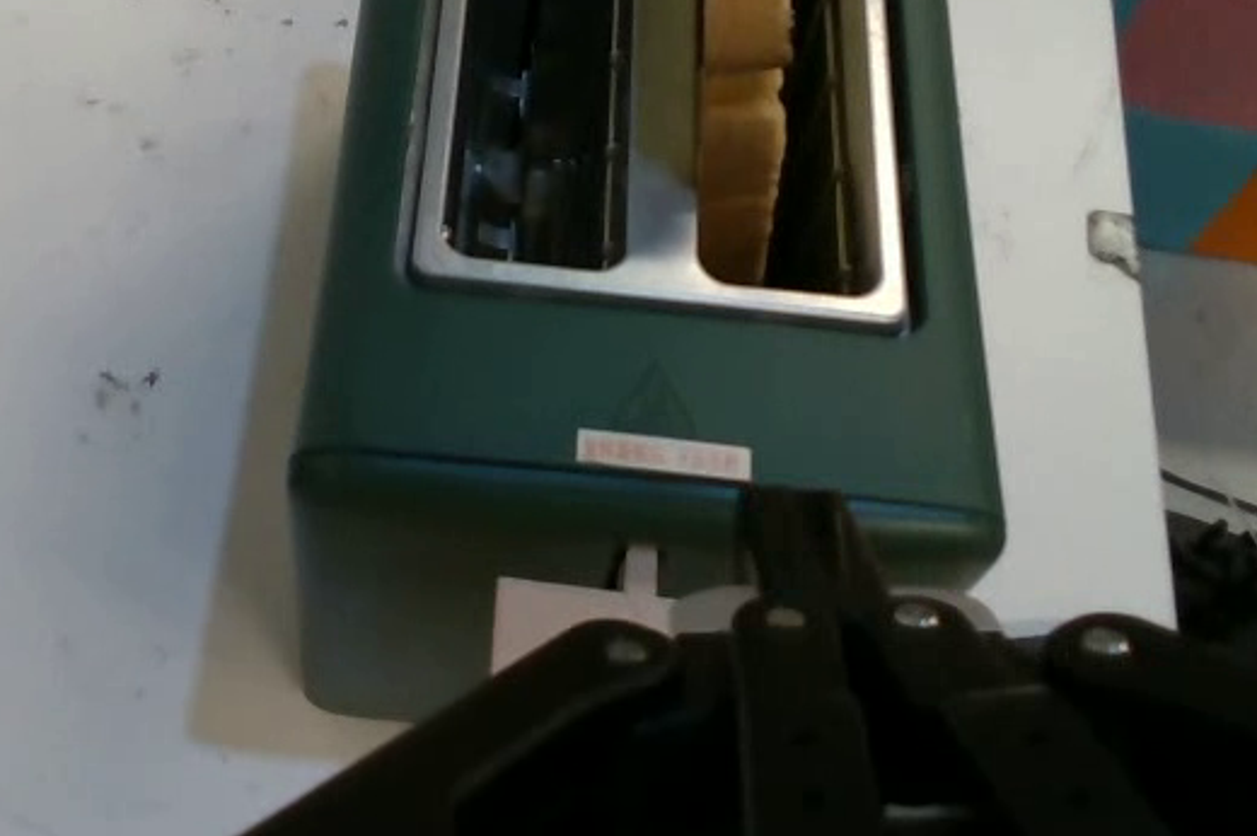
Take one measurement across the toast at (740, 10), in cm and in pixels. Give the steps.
Physical span ≈ 1.5 cm
Edges: (702, 10), (792, 12)
Span in pixels = √((792 - 702)² + (12 - 10)²) = 90 px
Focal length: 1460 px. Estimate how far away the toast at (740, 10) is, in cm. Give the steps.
Depth = focal length × physical span / span in pixels = 1460 × 1.5 / 90 = 24.3 cm
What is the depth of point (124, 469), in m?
0.406
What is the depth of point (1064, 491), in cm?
42.9
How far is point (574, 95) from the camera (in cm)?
38.8
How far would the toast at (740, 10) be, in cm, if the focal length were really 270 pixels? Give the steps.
Depth = focal length × physical span / span in pixels = 270 × 1.5 / 90 = 4.5 cm
